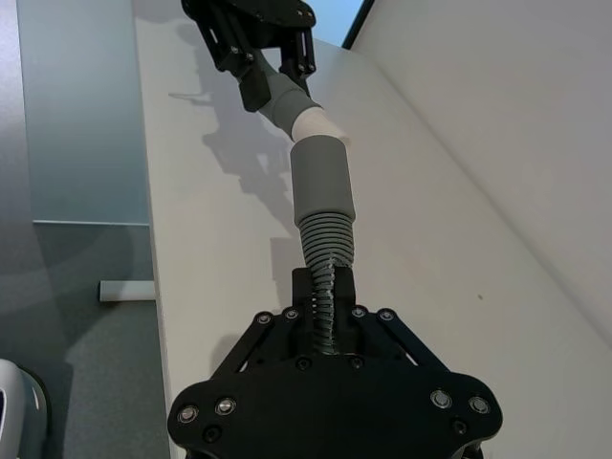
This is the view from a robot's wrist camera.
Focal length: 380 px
1. Could you estimate how far the spot at pixel (440, 330) is from the camera, in mm? A rough figure will do.
347 mm.
2. Check whether the distance from the camera to the spot at pixel (511, 430) exceeds 400 mm. Answer yes or no.
No.
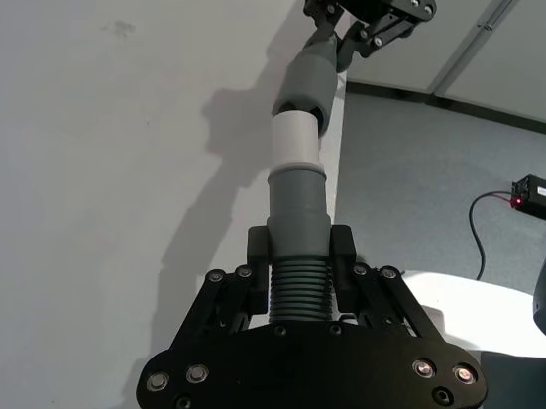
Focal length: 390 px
3. Could you estimate how far the spot at pixel (534, 33) is from the camera, in mm? A rough figure will do.
1146 mm.
4. Check whether the distance from the camera to the spot at pixel (143, 261) exceeds 370 mm. Answer yes or no.
No.
